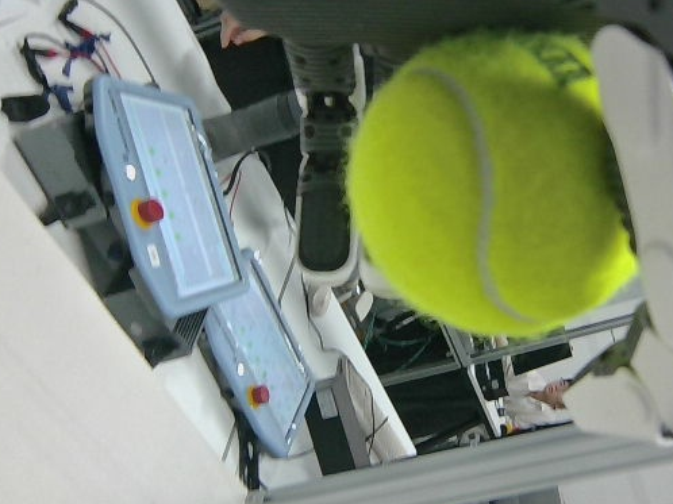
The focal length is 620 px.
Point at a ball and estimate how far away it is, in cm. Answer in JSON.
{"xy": [485, 215], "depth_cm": 9.7}
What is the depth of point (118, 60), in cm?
83.2
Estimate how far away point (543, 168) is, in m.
0.094
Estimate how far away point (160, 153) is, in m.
0.683
